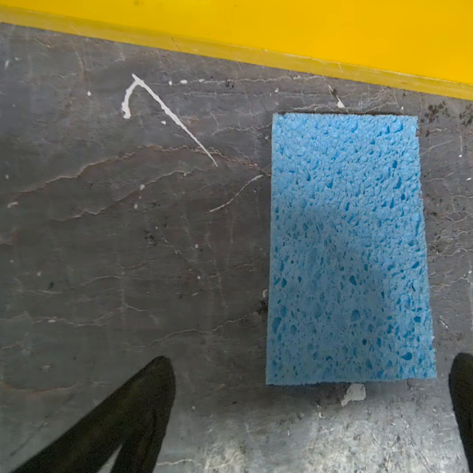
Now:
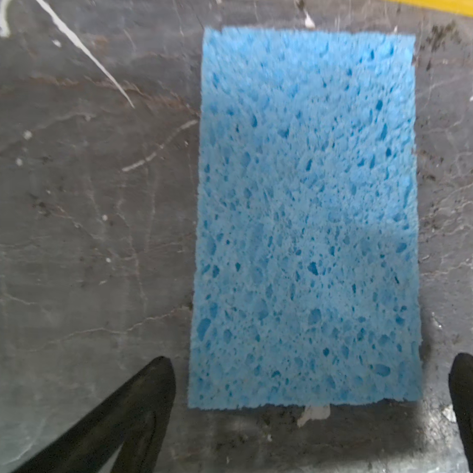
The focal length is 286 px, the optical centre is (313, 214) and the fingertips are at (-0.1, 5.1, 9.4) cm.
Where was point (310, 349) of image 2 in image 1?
[353, 340]
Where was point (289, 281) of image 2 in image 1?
[336, 289]
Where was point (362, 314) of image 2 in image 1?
[389, 314]
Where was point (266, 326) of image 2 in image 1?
[320, 322]
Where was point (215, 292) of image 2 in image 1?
[284, 298]
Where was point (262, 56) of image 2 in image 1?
[312, 132]
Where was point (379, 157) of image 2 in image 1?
[397, 200]
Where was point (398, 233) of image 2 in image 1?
[413, 254]
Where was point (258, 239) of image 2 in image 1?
[313, 259]
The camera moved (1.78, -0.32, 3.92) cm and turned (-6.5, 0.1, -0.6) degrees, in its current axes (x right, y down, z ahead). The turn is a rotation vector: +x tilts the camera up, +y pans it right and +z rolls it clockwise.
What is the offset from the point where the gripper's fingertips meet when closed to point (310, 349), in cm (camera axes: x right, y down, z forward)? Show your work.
Match in image 1: (353, 340)
Lens distortion: small
Without the rotation = (353, 340) rotated by (6.5, -0.1, 0.6) degrees = (350, 303)
Disparity in y = 303 - 349 = -46 px
Pixels from centre = 303 - 214 = 89 px
Depth = (focal length * move down - pixels from centre * move ahead) / disparity = (286 * (-0.32) - 89 * 3.92) / (-46) = (-91.52 - 348.88) / (-46) = -440.4 / (-46) = 9.6 cm
Right of the camera: about -0.1 cm
Down from the camera: about 4.2 cm
From the fingertips = (right, down, depth) - fingertips = (-0.1, 4.2, 9.6) - (-0.1, 5.1, 9.4) = (0.0, -0.9, 0.2) cm
Between the fingers? maybe
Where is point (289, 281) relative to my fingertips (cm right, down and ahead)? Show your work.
Match in image 1: (336, 289)
Lens distortion: small
Without the rotation = (336, 289) rotated by (6.5, -0.1, 0.6) degrees = (334, 255)
Disparity in x = 334 - 289 = 45 px
Pixels from centre = 334 - 313 = 21 px
Depth = (focal length * move right - pixels from centre * move ahead) / disparity = (286 * 1.78 - 21 * 3.92) / 45 = (509.08 - 82.32) / 45 = 426.76 / 45 = 9.5 cm
Right of the camera = (x - centre x) * depth / focal length = (289 - 313) * 9.5 / 286 = -0.8 cm
Down from the camera = (y - centre y) * depth / focal length = (281 - 214) * 9.5 / 286 = 2.2 cm
From the fingertips = (right, down, depth) - fingertips = (-0.8, 2.2, 9.5) - (-0.1, 5.1, 9.4) = (-0.7, -2.9, 0.1) cm
Between the fingers? no
